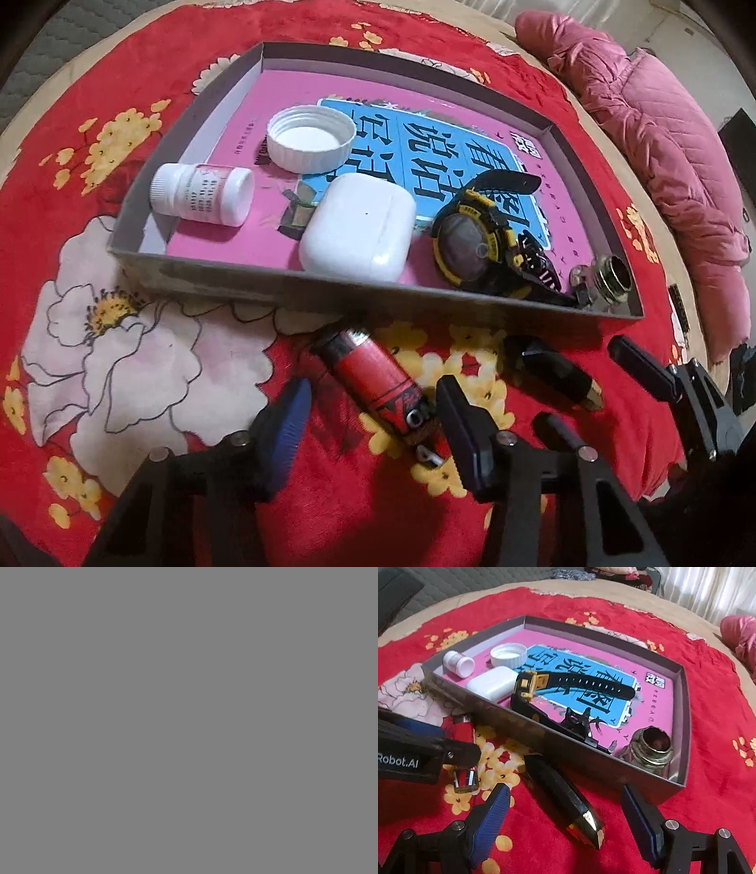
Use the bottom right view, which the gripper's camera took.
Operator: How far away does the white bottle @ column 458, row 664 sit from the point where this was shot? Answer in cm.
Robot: About 19.9cm.
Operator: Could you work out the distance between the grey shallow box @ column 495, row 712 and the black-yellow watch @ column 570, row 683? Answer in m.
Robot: About 0.091m.
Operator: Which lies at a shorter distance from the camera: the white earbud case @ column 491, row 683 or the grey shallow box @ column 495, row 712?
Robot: The grey shallow box.
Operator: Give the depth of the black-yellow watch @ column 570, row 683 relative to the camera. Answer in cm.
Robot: About 21.0cm.
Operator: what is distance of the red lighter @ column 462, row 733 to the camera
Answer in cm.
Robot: About 16.3cm.
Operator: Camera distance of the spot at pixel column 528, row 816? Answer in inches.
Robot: About 5.0in.
